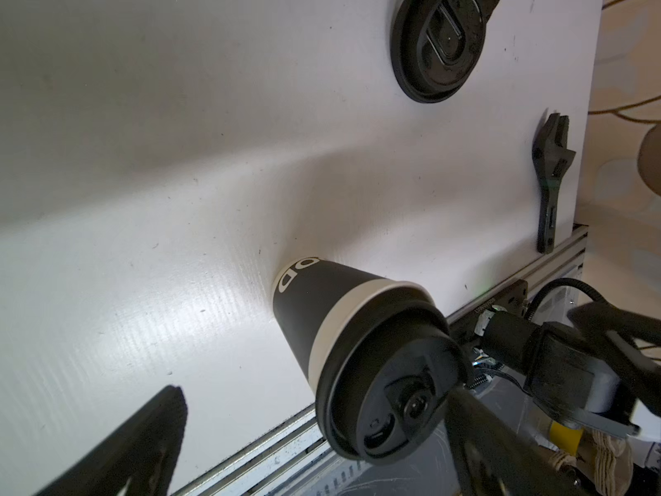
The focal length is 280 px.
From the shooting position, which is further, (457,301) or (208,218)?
(457,301)

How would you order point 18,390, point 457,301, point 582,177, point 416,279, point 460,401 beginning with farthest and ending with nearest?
point 582,177 > point 457,301 > point 416,279 > point 18,390 > point 460,401

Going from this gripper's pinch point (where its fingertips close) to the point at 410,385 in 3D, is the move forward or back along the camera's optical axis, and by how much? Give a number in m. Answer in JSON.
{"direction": "forward", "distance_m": 0.042}

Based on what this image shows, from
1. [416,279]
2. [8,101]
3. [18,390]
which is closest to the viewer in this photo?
[8,101]

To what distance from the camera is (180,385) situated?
0.208m

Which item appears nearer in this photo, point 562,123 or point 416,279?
point 416,279

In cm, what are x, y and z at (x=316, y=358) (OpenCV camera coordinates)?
(-0.8, 5.3, 14.1)

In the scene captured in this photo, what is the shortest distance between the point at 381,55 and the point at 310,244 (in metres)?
0.162

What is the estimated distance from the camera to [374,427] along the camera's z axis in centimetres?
13.5

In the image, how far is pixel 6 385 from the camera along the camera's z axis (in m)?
0.155

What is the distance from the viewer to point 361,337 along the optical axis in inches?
5.14

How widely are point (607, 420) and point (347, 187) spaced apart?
319 millimetres

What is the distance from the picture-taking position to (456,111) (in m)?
0.297

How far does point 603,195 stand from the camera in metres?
0.506

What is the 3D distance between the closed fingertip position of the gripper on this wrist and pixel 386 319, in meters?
0.057

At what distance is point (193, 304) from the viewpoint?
0.201 meters

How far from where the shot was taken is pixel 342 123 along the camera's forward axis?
23.2 cm

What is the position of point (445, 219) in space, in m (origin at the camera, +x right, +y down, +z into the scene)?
(0.132, -0.030, 0.325)

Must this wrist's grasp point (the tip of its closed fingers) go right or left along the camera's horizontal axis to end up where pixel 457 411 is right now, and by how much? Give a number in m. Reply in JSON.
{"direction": "right", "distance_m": 0.045}

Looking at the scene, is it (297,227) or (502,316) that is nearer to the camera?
(297,227)

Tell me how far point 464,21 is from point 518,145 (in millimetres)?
194

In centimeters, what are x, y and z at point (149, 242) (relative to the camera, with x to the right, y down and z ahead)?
(-12.1, -0.4, 17.7)

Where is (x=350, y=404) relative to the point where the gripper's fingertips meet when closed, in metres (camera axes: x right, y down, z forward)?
(0.014, 0.016, 0.034)

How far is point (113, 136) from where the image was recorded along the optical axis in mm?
157

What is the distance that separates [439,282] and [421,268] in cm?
4.0

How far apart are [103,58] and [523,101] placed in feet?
1.380

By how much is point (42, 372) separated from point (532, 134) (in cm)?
53.5
